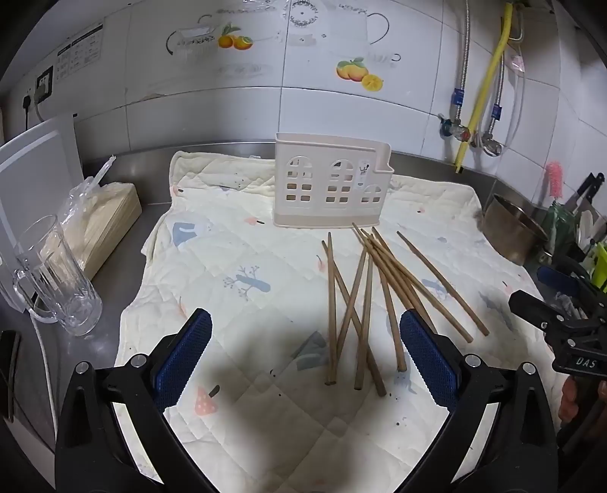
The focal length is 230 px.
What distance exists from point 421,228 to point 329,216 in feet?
0.659

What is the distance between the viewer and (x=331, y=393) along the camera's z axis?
0.181 metres

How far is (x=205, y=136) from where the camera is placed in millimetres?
397

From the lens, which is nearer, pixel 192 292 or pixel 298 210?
pixel 192 292

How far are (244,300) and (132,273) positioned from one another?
0.609 feet

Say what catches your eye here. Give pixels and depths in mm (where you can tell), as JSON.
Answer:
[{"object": "glass mug", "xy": [57, 277]}, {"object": "cream utensil holder", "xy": [330, 186], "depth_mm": 347}, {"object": "quilted cream mat", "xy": [235, 266], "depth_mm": 300}]

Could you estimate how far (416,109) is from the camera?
0.412 metres

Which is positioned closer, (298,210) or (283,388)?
(283,388)

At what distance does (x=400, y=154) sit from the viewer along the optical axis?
1.488 ft

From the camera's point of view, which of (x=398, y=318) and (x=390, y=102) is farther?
(x=390, y=102)

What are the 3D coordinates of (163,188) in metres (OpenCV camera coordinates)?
(-0.296, -0.119, 0.413)

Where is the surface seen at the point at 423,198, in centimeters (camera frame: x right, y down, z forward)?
(27.9, -11.0, 49.9)

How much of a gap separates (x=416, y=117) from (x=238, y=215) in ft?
1.418

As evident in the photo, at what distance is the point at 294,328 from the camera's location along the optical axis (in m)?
0.236

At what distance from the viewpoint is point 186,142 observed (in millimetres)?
393

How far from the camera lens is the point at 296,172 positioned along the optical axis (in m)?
0.328

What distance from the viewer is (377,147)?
37.8cm

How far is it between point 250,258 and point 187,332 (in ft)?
0.765
